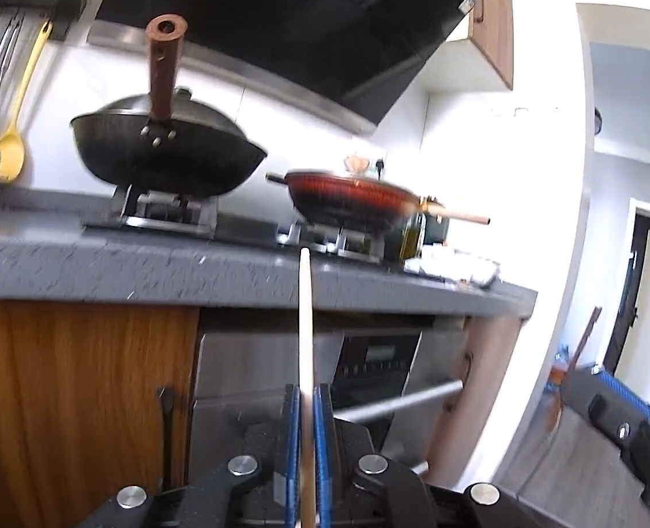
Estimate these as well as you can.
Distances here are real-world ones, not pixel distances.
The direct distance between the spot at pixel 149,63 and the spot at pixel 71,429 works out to 14 in.
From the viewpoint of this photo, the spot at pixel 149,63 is 10 in away.
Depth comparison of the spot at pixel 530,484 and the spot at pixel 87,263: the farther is the spot at pixel 530,484.
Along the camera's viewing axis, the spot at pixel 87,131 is 16 in out.
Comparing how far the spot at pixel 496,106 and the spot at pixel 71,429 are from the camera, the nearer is the spot at pixel 71,429.
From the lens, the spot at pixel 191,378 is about 13 in away.
